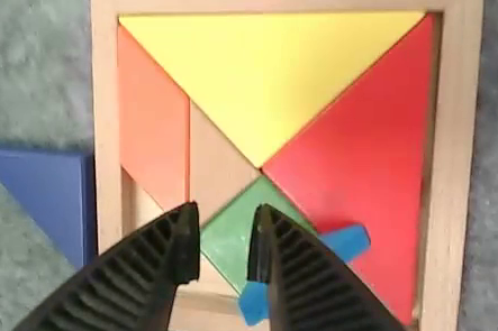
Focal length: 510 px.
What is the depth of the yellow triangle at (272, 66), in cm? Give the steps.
Actual size ≈ 4.7 cm
Endpoints: (272, 14), (273, 154)
Size in the image = √((273 − 272)² + (154 − 14)²) = 140 px
Distance = focal length × actual size / size in the image = 510 × 4.7 / 140 = 17.1 cm
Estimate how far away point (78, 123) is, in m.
0.20
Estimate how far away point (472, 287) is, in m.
0.17
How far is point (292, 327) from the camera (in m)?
0.09
